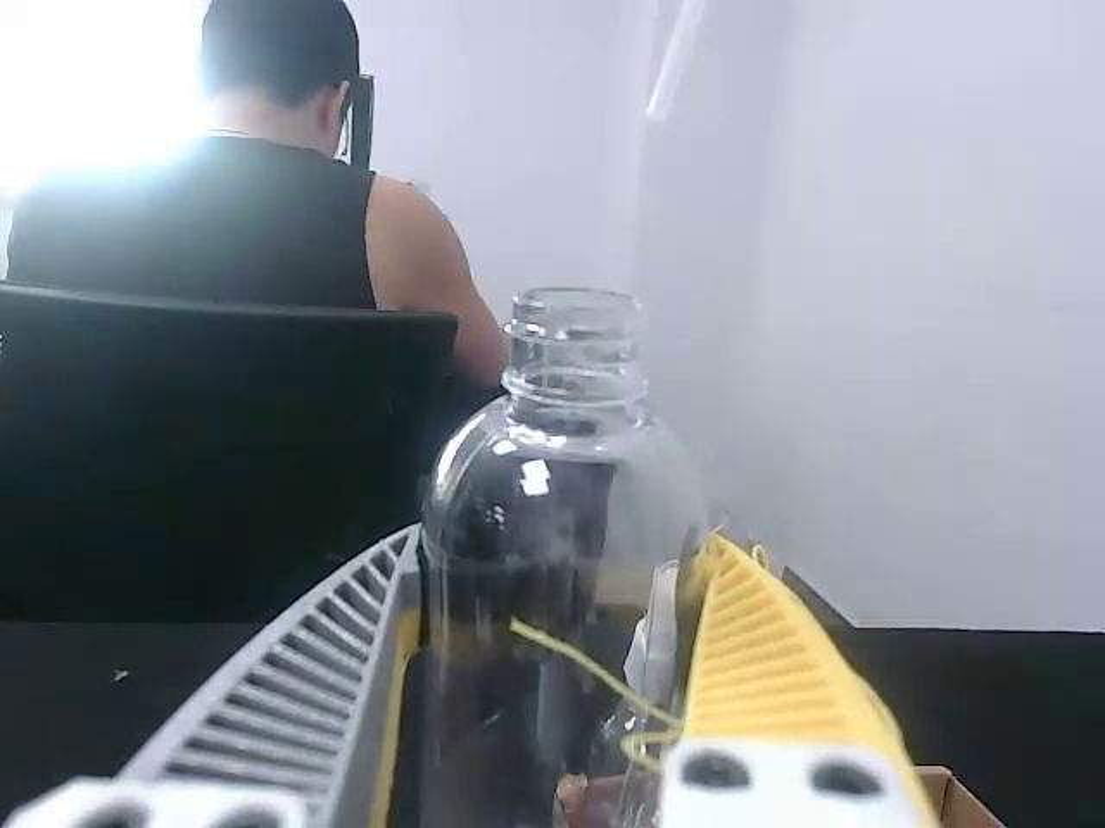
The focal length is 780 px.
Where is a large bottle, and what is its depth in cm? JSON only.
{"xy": [565, 499], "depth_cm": 10.8}
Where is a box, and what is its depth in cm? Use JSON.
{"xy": [938, 785], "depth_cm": 28.1}
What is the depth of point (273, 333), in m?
0.631
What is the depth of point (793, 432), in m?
1.514
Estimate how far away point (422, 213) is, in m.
0.791
